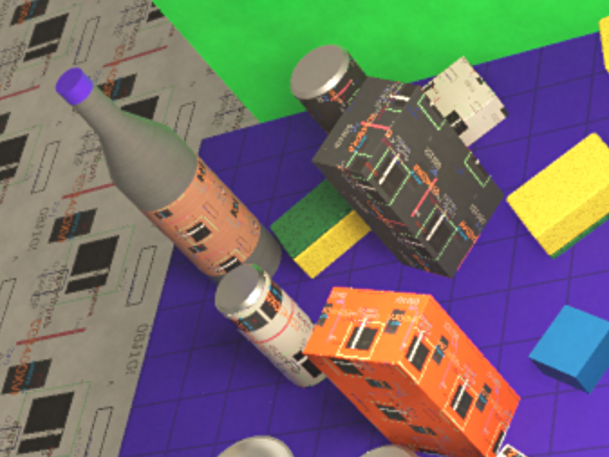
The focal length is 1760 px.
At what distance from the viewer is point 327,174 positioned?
1.559 metres

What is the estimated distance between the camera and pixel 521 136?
167.5 centimetres

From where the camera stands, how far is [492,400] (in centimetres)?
145.6

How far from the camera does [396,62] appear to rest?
76.77 inches

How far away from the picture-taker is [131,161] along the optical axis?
162.3cm

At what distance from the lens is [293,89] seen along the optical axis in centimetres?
170.2

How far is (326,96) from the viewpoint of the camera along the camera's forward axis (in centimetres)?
168.2

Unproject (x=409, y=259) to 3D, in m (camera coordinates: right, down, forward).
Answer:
(0.096, 0.028, 1.632)

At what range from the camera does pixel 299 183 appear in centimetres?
181.0

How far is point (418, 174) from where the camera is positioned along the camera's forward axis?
1.556 meters
